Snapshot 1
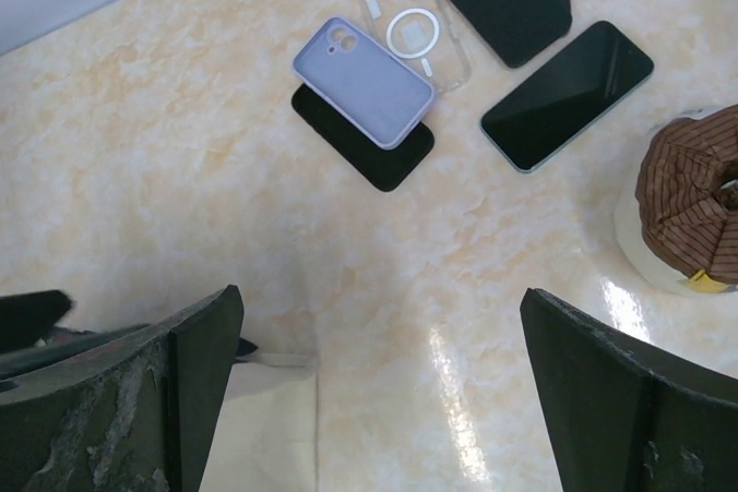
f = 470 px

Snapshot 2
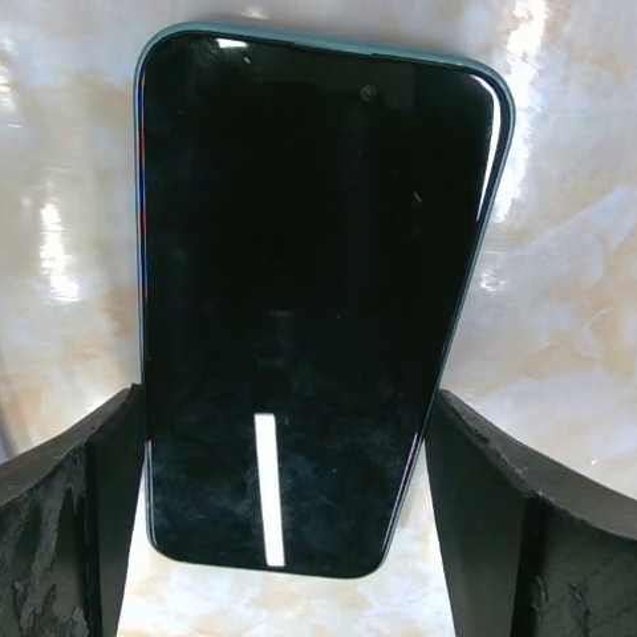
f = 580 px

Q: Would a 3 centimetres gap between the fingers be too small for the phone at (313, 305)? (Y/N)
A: Y
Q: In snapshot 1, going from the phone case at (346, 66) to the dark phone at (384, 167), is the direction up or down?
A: Down
